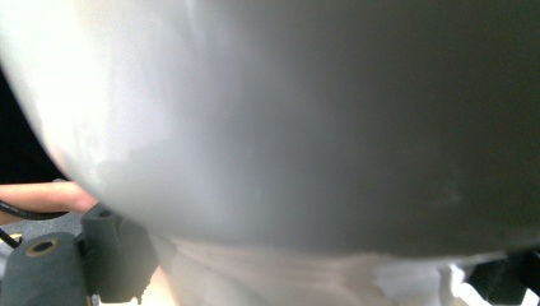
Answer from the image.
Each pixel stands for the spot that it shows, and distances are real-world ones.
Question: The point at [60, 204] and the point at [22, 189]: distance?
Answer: I'd say 2.1 in.

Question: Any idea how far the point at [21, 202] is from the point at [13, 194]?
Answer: It's about 0.6 in.

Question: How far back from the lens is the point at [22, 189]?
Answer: 15.5 in, roughly.

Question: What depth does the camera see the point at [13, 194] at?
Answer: Close to 15.3 in.

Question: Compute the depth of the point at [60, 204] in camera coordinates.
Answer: It's roughly 15.9 in from the lens.

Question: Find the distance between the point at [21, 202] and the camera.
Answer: 15.3 in from the camera.

